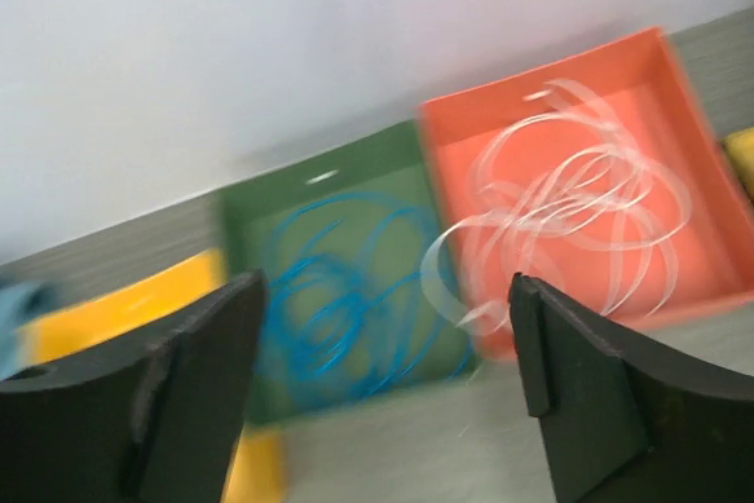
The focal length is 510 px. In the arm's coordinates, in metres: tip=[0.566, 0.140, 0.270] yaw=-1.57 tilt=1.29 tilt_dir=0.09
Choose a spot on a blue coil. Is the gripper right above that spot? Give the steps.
Blue coil: pixel (351, 301)
Going straight down, the gripper lands at: (491, 385)
Offset right in the picture ≈ -0.109 m
Offset up in the picture ≈ 0.067 m
Picture right, in the arm's axes = (cos(yaw), sin(yaw)) = (cos(-1.57), sin(-1.57)) = (0.001, -1.000)
Picture up, in the arm's axes = (-sin(yaw), cos(yaw)) = (1.000, 0.001)
Move = offset right × picture right + offset up × picture up = -0.109 × (0.001, -1.000) + 0.067 × (1.000, 0.001) = (0.067, 0.109) m
New position = tip + move = (0.566, 0.140) + (0.067, 0.109) = (0.633, 0.249) m
Length of the move = √(0.067² + 0.109²) = 0.128 m
Lined up (within 0.02 m)? 0.128 ≥ 0.02, so no
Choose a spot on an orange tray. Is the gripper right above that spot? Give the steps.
Orange tray: pixel (726, 198)
Going straight down, the gripper lands at: (491, 385)
Offset right in the picture ≈ 0.164 m
Offset up in the picture ≈ 0.107 m
Picture right, in the arm's axes = (cos(yaw), sin(yaw)) = (cos(-1.57), sin(-1.57)) = (0.001, -1.000)
Picture up, in the arm's axes = (-sin(yaw), cos(yaw)) = (1.000, 0.001)
Move = offset right × picture right + offset up × picture up = 0.164 × (0.001, -1.000) + 0.107 × (1.000, 0.001) = (0.107, -0.164) m
New position = tip + move = (0.566, 0.140) + (0.107, -0.164) = (0.673, -0.024) m
Length of the move = √(0.107² + (-0.164)²) = 0.196 m
Lined up (within 0.02 m)? 0.196 ≥ 0.02, so no
